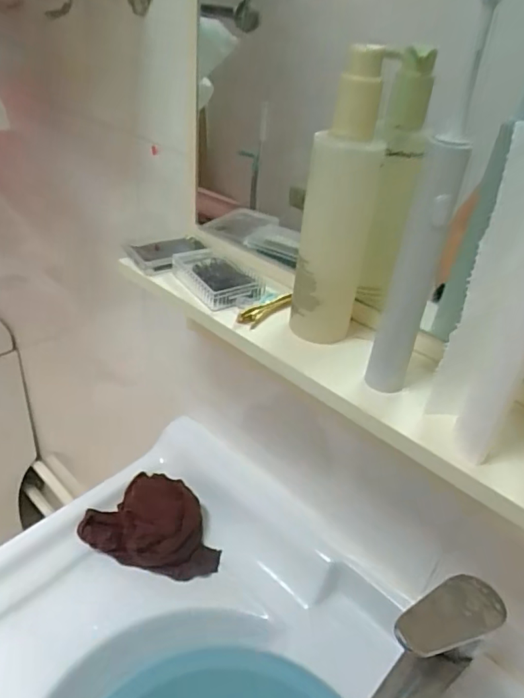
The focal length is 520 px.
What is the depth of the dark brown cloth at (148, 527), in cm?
59.2
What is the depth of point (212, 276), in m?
0.443
